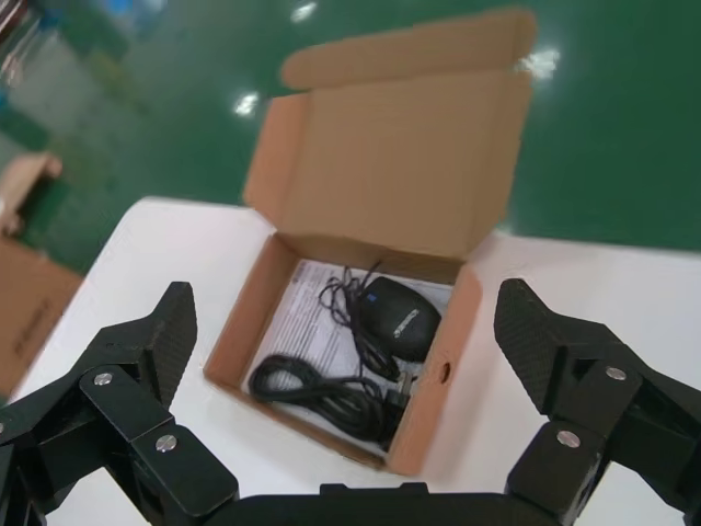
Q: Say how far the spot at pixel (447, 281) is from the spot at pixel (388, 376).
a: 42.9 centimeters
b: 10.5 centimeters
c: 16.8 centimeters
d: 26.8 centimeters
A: b: 10.5 centimeters
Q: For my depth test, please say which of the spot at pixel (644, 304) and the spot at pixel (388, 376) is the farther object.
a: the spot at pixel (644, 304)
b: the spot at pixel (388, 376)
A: b: the spot at pixel (388, 376)
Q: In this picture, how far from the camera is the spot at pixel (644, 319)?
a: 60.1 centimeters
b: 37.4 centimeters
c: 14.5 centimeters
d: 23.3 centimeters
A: b: 37.4 centimeters
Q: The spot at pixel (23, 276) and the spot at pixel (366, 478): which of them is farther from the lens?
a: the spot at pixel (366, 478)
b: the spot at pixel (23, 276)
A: b: the spot at pixel (23, 276)
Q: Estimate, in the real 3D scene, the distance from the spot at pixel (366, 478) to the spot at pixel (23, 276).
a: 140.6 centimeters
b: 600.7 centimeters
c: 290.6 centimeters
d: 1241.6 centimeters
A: a: 140.6 centimeters
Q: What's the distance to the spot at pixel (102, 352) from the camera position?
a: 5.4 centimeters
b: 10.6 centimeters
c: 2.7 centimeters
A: b: 10.6 centimeters
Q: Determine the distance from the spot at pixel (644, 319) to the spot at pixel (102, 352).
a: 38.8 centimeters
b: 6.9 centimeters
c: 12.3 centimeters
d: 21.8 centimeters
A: a: 38.8 centimeters
